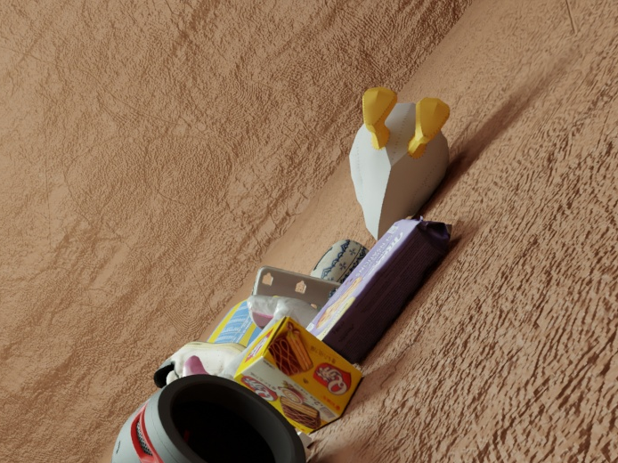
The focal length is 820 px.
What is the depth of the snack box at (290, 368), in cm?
86.7
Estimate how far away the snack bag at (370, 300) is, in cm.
93.2
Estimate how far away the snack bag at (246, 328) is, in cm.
135.1
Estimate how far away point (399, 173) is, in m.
1.143
